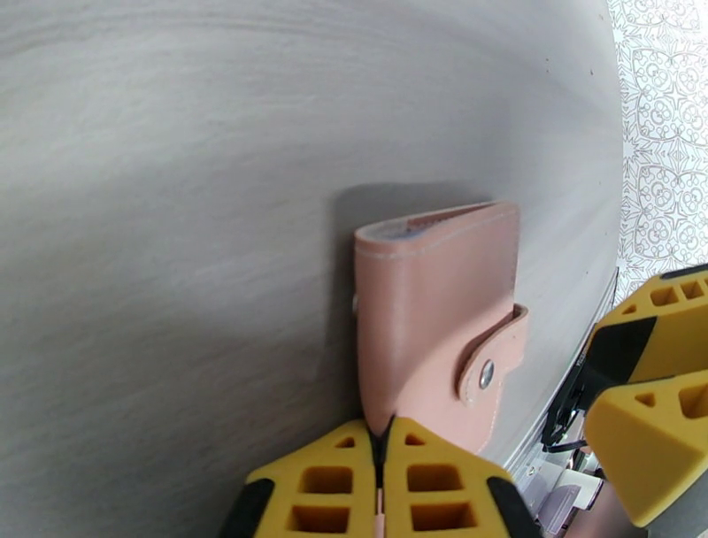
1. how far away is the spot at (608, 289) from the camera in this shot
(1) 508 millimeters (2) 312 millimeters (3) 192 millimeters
(1)
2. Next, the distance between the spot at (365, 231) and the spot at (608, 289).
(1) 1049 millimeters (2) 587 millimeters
(2)
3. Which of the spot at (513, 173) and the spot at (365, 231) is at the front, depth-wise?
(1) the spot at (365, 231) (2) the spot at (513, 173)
(1)
